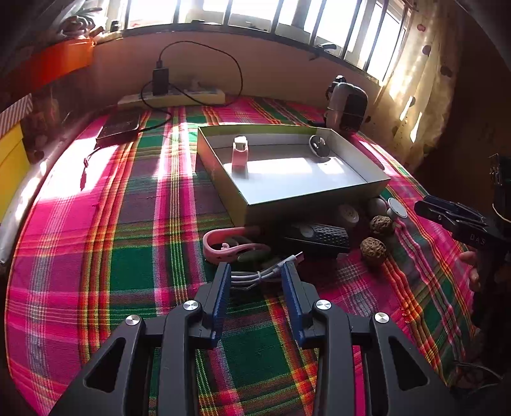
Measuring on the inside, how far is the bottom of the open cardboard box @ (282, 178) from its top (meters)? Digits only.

0.04

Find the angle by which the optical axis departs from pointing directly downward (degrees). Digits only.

46

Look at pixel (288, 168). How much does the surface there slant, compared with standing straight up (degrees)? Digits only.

89

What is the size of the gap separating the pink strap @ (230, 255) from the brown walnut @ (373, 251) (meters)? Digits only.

0.09

